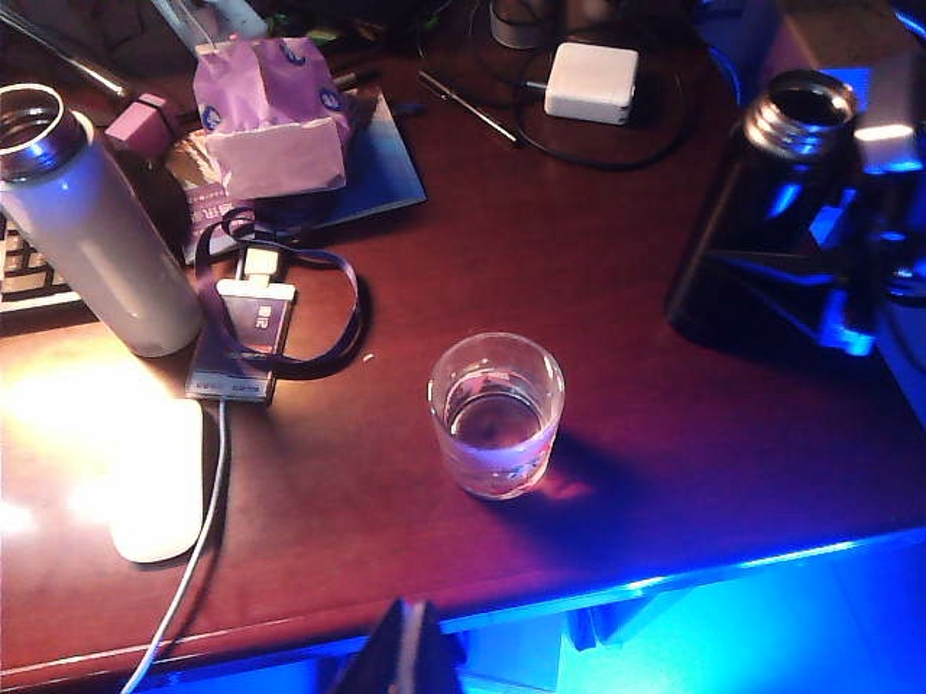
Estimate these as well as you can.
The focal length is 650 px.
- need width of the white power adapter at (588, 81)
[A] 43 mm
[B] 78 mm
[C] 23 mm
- B
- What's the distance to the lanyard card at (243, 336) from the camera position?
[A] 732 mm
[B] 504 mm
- B
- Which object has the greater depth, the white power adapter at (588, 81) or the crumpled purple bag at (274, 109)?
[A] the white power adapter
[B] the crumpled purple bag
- A
